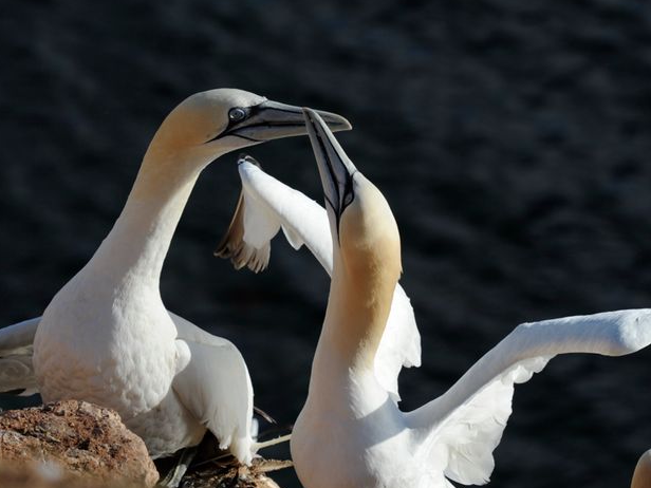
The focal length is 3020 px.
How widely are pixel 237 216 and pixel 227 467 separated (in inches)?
90.5

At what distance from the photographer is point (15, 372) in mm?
12907

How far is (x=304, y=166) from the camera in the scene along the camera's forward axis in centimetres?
2090

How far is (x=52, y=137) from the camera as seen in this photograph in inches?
821

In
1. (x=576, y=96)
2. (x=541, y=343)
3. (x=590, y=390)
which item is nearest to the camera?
(x=541, y=343)

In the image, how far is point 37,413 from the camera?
32.4ft

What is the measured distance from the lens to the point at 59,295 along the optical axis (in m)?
11.7

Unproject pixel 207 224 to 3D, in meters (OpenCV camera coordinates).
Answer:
(-0.79, -0.13, 20.17)

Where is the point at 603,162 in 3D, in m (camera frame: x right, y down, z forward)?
(1.95, -0.57, 21.17)

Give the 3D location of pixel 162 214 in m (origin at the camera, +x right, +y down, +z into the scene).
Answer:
(-0.63, -0.11, 11.64)

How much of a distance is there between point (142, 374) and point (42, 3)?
11156mm

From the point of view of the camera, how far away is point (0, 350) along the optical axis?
12.5m

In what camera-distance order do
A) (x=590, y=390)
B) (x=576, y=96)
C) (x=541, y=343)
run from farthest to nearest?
(x=576, y=96)
(x=590, y=390)
(x=541, y=343)

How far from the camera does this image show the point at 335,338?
1108 centimetres

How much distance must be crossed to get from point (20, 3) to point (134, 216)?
36.2 ft

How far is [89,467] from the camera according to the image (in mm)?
9349

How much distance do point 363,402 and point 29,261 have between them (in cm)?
871

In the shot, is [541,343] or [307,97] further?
[307,97]

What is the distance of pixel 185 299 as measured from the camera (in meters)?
19.4

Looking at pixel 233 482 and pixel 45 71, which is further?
pixel 45 71

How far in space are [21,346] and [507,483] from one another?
5.82 m

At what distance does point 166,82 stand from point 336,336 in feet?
34.9

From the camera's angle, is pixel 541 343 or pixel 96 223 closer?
pixel 541 343
